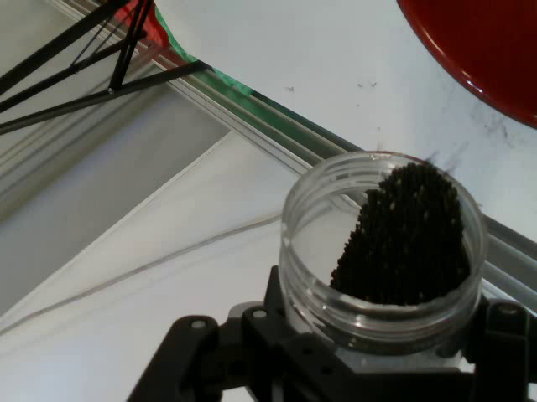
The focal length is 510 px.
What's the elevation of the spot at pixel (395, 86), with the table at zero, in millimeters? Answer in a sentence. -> Measured up from the table, the spot at pixel (395, 86) is at 0mm.
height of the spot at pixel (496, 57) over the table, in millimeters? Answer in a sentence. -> Measured up from the table, the spot at pixel (496, 57) is at 44mm.
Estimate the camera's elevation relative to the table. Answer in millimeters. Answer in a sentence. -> The camera is 208mm above the table.
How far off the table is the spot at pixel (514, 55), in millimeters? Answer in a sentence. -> Measured up from the table, the spot at pixel (514, 55) is at 39mm.
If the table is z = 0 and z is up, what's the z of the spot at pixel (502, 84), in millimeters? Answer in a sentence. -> Relative to the table, the height of the spot at pixel (502, 84) is 53mm.
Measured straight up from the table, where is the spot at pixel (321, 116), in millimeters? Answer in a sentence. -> The spot at pixel (321, 116) is 0mm above the table.
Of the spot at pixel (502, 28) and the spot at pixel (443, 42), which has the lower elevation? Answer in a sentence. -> Of the spot at pixel (502, 28) and the spot at pixel (443, 42), the spot at pixel (502, 28) is lower.
